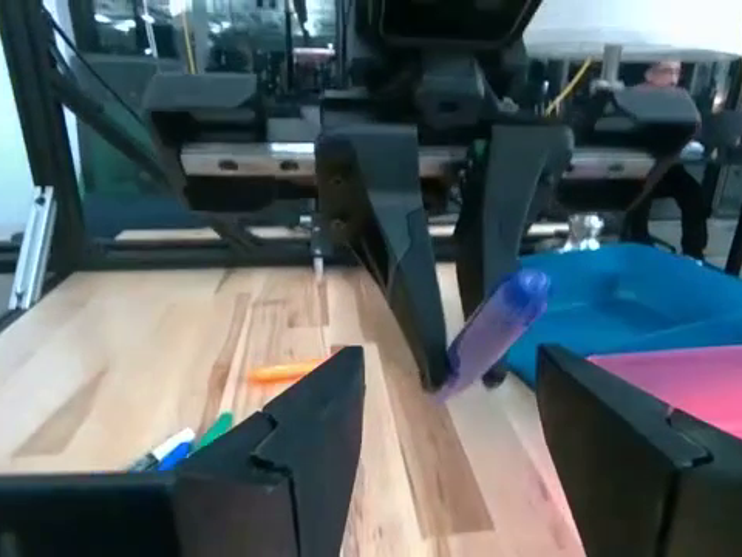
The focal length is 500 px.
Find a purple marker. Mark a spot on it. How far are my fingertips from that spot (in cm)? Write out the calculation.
Where the fingertips would meet: pixel (457, 363), depth: about 10.9 cm
Purple marker: pixel (513, 307), depth: about 11.1 cm
Forward = object depth - fingertip depth = 11.1 - 10.9 = 0.2 cm
Right of the fingertips: about 1.3 cm
Down from the fingertips: about -1.2 cm
Total distance = sqrt(forward^2 + right^2 + down^2) = sqrt(0.2^2 + 1.3^2 + (-1.2)^2) = 1.8 cm
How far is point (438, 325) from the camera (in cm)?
14.2
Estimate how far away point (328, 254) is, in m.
0.69
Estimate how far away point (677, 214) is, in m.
3.36
